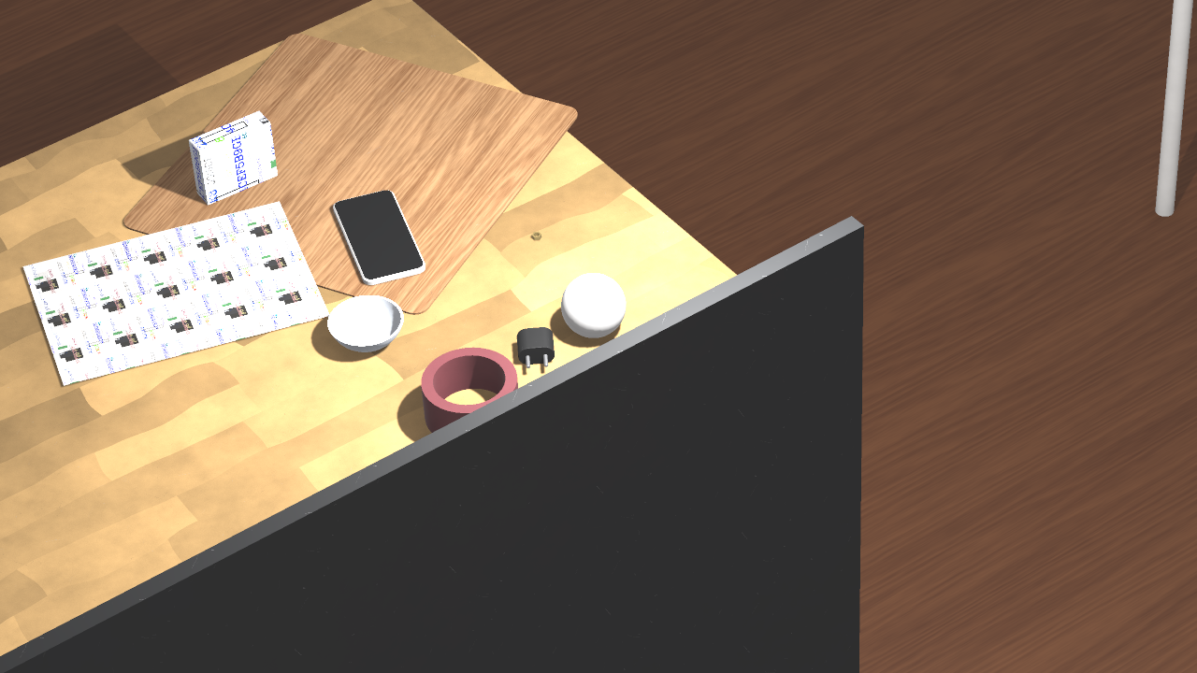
The scene depth at the surface at (371, 274) is 3.67 metres.
The image puts the plug at (535, 346) at a depth of 3.55 metres.
The vector from the ball at (593, 305) to the plug at (535, 346) has a length of 0.08 metres.
The depth of the ball at (593, 305) is 3.54 metres.
The surface at (64, 508) lies at roughly 3.43 metres from the camera.
The surface at (774, 372) has a depth from the camera of 3.45 metres.
